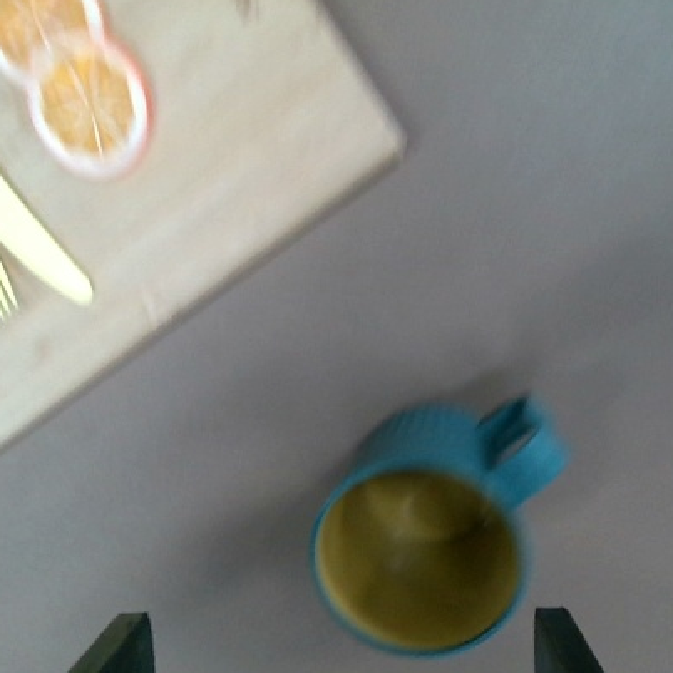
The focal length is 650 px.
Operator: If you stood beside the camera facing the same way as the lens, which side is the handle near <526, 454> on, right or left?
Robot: right
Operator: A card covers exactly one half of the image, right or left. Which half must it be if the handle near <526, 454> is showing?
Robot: left
